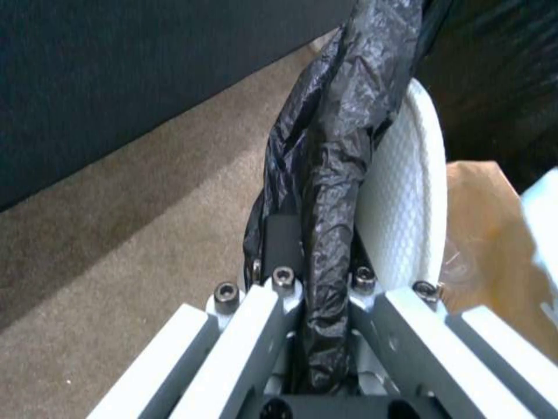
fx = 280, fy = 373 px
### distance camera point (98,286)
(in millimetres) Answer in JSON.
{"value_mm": 416}

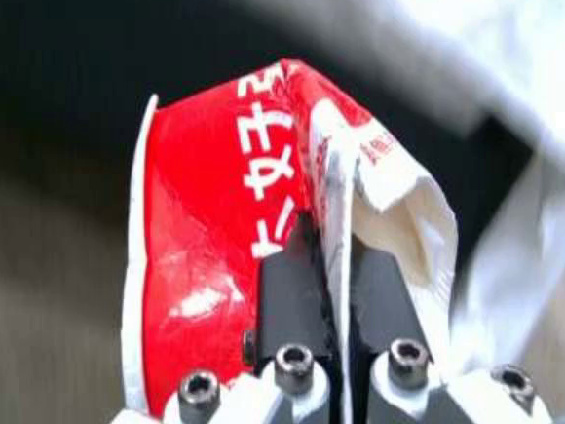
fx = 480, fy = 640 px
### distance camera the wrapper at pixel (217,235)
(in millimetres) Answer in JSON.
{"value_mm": 143}

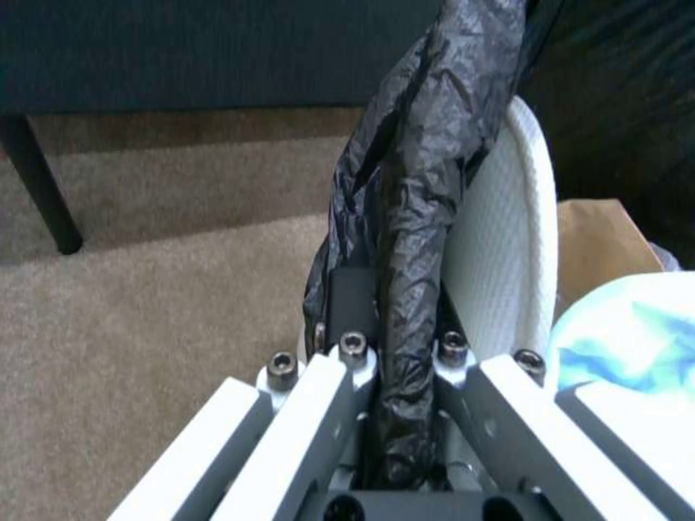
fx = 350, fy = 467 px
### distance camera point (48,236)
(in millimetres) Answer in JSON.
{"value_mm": 443}

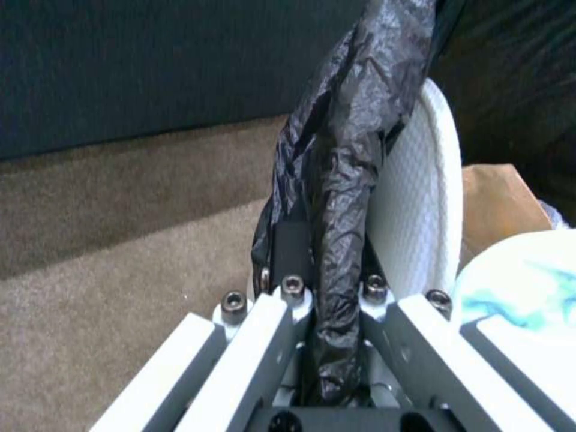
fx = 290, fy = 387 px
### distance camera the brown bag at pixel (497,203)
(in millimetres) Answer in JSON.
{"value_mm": 189}

